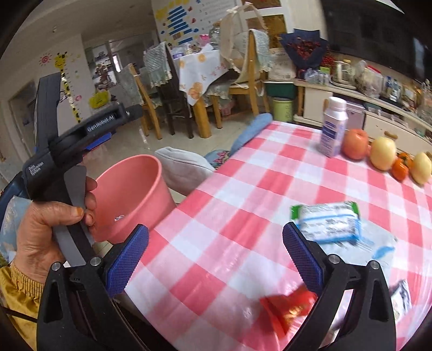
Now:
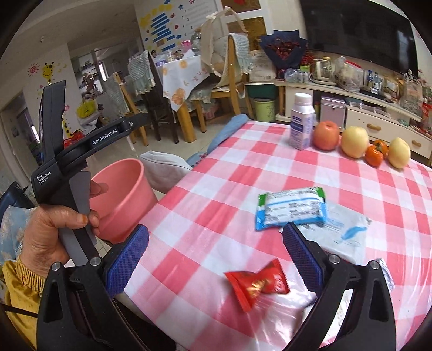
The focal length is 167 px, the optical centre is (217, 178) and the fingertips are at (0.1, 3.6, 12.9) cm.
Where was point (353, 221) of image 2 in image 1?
[383, 240]
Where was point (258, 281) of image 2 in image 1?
[295, 307]
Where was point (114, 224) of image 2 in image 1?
[126, 230]
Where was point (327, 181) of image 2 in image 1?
[358, 194]
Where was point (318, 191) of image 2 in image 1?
[353, 206]
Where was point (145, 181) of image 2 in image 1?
[162, 181]
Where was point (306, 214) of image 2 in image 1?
[342, 232]
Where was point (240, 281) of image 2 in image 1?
[276, 309]
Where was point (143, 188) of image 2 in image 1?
[161, 189]
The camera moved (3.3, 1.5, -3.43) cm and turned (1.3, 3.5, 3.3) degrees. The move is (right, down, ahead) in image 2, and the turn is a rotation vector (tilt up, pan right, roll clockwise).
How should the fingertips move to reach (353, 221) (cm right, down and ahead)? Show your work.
Match in image 1: (383, 240)
Lens distortion: too large to triangulate
Depth ≈ 18.1 cm
Right of the camera ≈ 20.4 cm
Down from the camera ≈ 6.4 cm
Offset = (right, down, depth) - fingertips = (20.4, 6.4, 18.1) - (0.1, 3.6, 12.9) = (20.3, 2.8, 5.2) cm
Would closing now pinch that exact spot? no
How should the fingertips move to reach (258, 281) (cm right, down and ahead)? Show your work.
Match in image 1: (295, 307)
Lens distortion: too large to triangulate
Depth ≈ 14.9 cm
Right of the camera ≈ 4.4 cm
Down from the camera ≈ 10.9 cm
Offset = (right, down, depth) - fingertips = (4.4, 10.9, 14.9) - (0.1, 3.6, 12.9) = (4.3, 7.3, 2.0) cm
Would closing now pinch that exact spot? no
